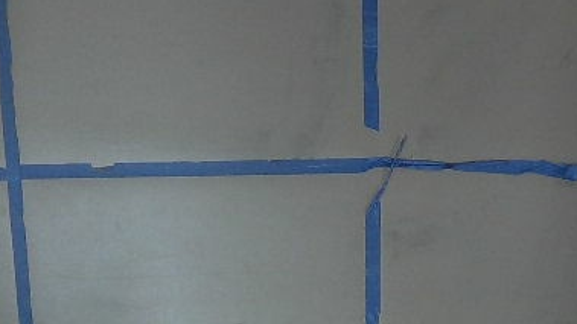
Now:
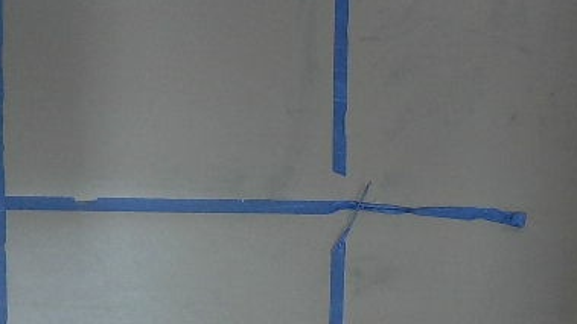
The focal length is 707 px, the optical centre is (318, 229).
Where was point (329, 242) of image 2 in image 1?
[363, 203]
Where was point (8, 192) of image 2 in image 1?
[22, 160]
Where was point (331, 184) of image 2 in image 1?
[363, 140]
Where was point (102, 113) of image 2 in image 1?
[115, 72]
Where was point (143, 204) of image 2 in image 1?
[163, 168]
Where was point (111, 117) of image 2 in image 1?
[125, 76]
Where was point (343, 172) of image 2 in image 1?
[376, 126]
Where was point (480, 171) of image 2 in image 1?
[529, 119]
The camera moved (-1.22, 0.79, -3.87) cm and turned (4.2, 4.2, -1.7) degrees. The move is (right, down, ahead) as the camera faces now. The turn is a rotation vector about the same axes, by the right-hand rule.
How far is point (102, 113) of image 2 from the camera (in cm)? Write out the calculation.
In image 1: (115, 72)
Lens distortion: small
Without the rotation = (115, 72) rotated by (-4.2, -4.2, 1.7) degrees = (65, 116)
Parallax in x = 65 - 102 = -37 px
Pixels from centre = 65 - 318 = -253 px
Depth = (focal length × move right - pixels from centre × move ahead) / parallax = (707 × (-1.22) - (-253) × (-3.87)) / (-37) = (-862.54 - 979.11) / (-37) = -1841.65 / (-37) = 49.8 cm
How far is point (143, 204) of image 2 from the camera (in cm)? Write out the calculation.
In image 1: (163, 168)
Lens distortion: small
Without the rotation = (163, 168) rotated by (-4.2, -4.2, 1.7) degrees = (110, 214)
Parallax in x = 110 - 143 = -33 px
Pixels from centre = 110 - 318 = -208 px
Depth = (focal length × move right - pixels from centre × move ahead) / parallax = (707 × (-1.22) - (-208) × (-3.87)) / (-33) = (-862.54 - 804.96) / (-33) = -1667.5 / (-33) = 50.5 cm
